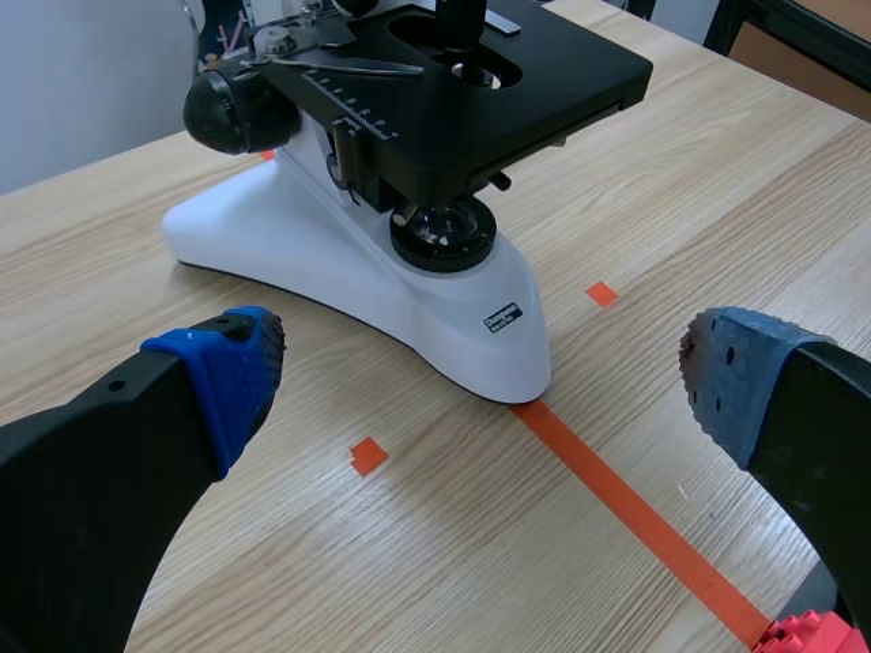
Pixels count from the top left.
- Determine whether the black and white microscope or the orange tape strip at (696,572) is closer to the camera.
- the black and white microscope
